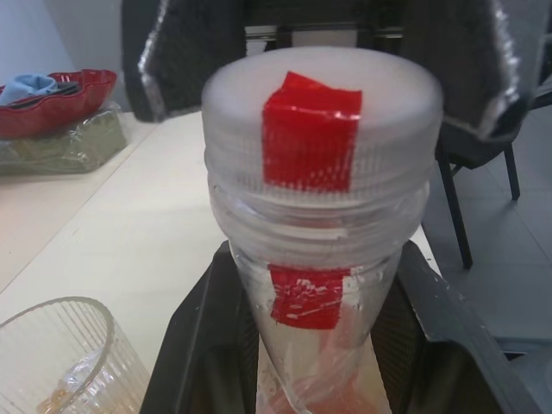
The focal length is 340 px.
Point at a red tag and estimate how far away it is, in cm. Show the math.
Position in the image: (307, 304)
Opposite edges: (276, 296), (341, 299)
Span in pixels = √((341 - 276)² + (299 - 296)²) = 65 px
Actual span ≈ 1.1 cm
Depth = focal length · actual span / span in pixels = 340 · 1.1 / 65 = 5.8 cm
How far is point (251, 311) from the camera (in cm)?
6.5
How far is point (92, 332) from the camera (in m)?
0.172
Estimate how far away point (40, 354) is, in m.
0.168
